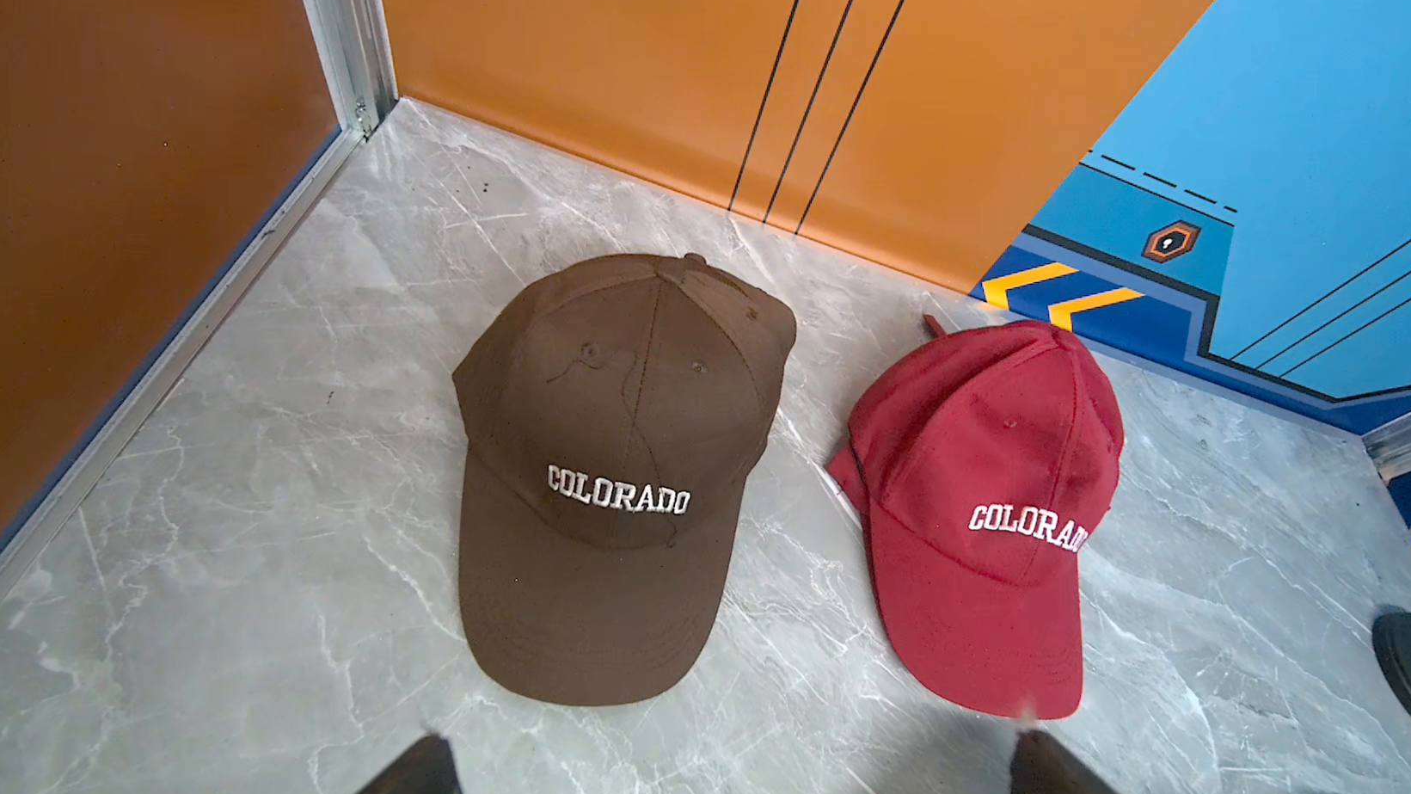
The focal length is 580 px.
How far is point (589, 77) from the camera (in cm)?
49.9
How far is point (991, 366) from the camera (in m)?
0.37
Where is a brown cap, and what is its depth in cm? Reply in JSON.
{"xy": [621, 377], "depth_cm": 28.2}
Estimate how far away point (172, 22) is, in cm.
32.9
